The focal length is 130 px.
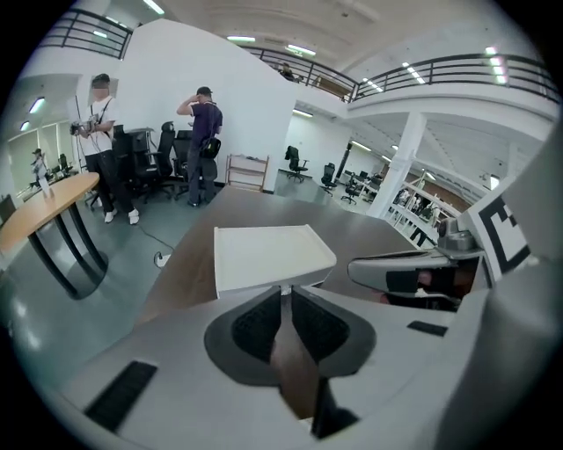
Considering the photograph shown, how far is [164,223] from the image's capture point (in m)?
1.336

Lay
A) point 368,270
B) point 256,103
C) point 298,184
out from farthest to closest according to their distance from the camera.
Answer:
point 298,184
point 256,103
point 368,270

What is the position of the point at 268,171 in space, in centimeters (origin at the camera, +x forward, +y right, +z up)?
(249.0, -28.3, 97.7)

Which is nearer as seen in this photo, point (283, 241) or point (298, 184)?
point (283, 241)

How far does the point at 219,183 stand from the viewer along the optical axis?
242.6 cm

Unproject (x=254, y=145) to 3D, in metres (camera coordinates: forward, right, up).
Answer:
(2.172, -0.515, 1.379)

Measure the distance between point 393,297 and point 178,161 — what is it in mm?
2622

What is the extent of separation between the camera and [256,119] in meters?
1.937

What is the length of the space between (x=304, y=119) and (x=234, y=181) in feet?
12.216

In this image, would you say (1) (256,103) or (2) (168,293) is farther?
(1) (256,103)

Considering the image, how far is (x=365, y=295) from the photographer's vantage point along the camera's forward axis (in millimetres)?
300

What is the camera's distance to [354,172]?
534.8 centimetres

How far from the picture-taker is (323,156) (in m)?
4.818

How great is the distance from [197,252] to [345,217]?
737 mm

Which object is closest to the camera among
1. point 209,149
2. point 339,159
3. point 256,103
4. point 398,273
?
point 398,273

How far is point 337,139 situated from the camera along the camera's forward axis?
4.499m

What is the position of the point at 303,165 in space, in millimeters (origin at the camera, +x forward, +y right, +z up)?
(4890, 807, 2181)

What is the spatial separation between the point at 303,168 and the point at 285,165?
2.433 ft

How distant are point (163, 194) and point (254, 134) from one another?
1924 mm

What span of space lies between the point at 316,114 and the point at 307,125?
517mm

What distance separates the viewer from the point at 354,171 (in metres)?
5.336

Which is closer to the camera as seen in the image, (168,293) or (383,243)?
(168,293)

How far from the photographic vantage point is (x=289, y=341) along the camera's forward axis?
0.182 m
